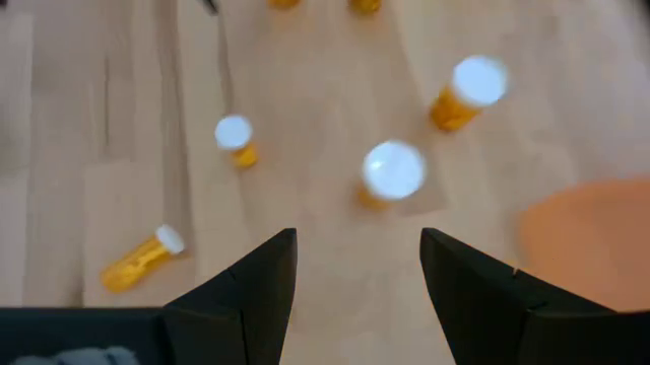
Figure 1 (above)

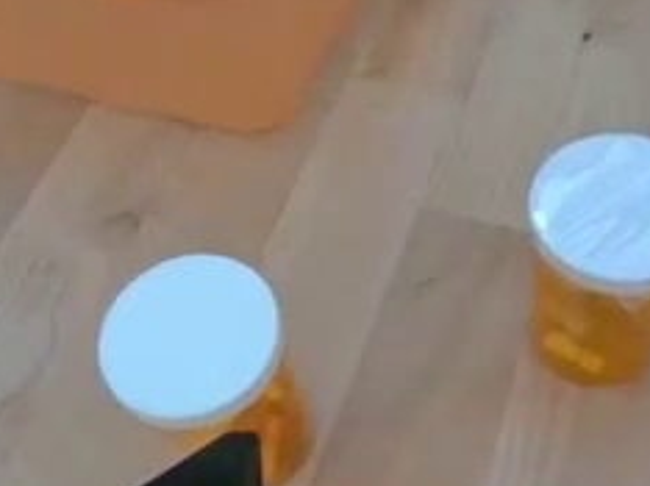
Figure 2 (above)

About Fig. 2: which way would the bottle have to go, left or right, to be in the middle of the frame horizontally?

left

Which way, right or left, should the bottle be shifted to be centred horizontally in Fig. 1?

right

